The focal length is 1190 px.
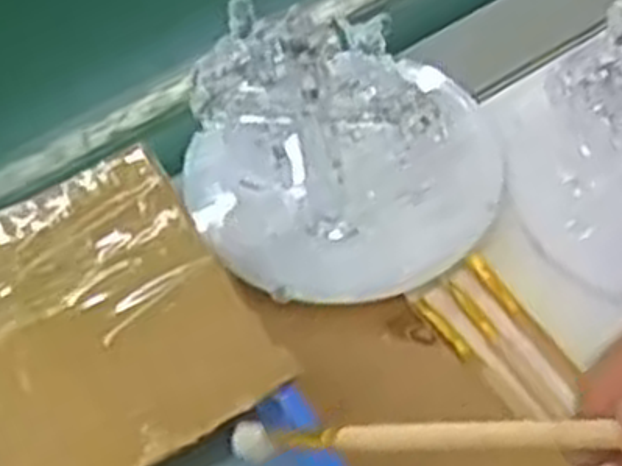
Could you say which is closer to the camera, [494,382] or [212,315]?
[212,315]

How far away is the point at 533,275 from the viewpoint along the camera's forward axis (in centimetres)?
47.7

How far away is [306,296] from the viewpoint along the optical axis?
0.483m

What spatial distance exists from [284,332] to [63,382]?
0.101m

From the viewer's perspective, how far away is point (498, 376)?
17.75 inches

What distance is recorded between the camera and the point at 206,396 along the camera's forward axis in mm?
393

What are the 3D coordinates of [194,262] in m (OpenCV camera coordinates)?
(-0.041, 0.010, 0.418)

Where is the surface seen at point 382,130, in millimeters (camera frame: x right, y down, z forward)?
(28, -41, 469)

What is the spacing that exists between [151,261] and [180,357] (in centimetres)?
4.0

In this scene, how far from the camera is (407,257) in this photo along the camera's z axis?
0.476m

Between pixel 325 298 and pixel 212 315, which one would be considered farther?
pixel 325 298

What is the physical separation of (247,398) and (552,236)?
0.638 feet

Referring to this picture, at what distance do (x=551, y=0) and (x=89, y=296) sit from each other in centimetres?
30.6

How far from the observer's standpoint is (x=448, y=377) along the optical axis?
0.453 m

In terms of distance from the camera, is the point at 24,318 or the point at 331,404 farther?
the point at 331,404

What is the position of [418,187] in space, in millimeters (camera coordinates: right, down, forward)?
(43, -18, 470)

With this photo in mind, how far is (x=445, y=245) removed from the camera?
0.472m

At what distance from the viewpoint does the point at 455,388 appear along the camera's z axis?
450 millimetres

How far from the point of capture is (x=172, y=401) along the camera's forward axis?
15.43 inches

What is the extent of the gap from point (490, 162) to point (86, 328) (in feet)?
0.587

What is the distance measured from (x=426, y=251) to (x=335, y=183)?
4.5cm
